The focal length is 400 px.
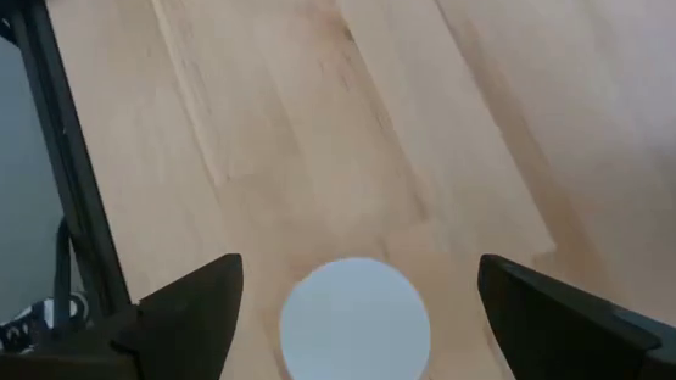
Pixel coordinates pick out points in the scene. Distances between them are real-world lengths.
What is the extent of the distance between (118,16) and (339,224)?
0.557 feet

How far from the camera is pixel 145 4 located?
0.22m

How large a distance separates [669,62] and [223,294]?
8.93 inches

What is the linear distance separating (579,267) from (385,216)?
0.09m

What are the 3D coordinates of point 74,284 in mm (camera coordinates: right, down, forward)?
(-125, 45, 183)

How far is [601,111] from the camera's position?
19.0 cm

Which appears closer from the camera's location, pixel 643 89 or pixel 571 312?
pixel 571 312

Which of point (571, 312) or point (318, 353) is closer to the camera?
point (571, 312)

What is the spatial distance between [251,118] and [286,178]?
3.7 cm

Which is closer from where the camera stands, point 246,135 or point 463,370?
point 463,370

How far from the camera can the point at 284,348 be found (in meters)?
0.12

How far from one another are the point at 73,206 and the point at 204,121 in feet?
0.26

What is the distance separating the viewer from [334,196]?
19.1 centimetres

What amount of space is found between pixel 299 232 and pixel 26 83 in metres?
0.18

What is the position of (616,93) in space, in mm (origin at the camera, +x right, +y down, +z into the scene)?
(133, -46, 191)

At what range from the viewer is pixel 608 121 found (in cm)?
18.9

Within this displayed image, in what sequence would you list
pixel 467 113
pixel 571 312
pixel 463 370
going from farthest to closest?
1. pixel 467 113
2. pixel 463 370
3. pixel 571 312

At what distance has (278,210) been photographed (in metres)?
0.19

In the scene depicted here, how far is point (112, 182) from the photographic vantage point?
0.659ft

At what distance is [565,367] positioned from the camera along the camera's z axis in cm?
7.5

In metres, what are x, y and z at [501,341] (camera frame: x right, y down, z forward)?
(0.040, 0.037, 0.097)

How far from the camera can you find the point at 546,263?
179mm

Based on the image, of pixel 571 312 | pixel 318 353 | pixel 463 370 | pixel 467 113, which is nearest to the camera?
pixel 571 312
